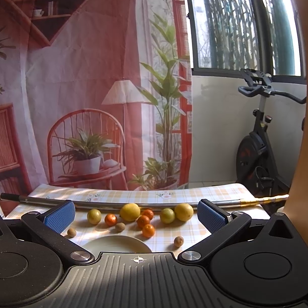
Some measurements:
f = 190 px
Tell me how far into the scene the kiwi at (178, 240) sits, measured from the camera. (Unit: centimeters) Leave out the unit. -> 44.6
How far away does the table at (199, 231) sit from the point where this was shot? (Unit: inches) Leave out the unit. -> 19.6
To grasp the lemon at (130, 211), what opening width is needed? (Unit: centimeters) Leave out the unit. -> 5.8
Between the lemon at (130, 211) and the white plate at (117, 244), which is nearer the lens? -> white plate
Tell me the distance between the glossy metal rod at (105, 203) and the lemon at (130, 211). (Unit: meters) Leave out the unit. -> 0.112
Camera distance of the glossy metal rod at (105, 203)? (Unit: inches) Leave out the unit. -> 24.5
